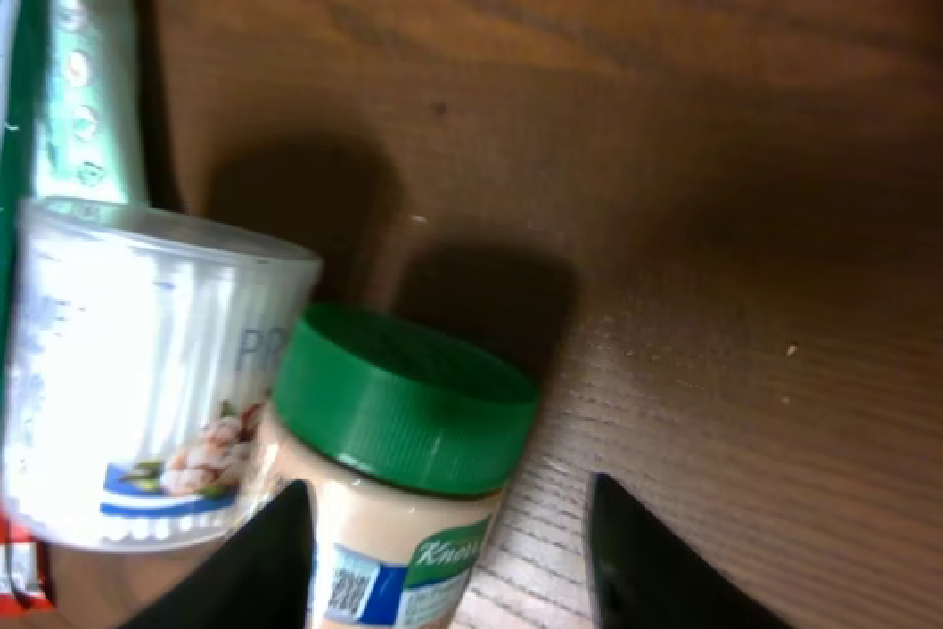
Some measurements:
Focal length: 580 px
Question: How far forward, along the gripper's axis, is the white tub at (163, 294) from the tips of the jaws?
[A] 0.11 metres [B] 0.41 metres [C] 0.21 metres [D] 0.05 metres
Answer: D

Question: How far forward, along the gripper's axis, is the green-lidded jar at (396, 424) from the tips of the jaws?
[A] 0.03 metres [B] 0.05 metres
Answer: A

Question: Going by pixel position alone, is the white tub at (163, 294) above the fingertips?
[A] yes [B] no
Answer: A

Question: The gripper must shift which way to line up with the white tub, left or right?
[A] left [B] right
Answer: A

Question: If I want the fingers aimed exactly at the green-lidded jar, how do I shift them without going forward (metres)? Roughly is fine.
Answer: 0.01 metres left and 0.00 metres up

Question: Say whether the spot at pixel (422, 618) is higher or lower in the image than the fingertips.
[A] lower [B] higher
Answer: A

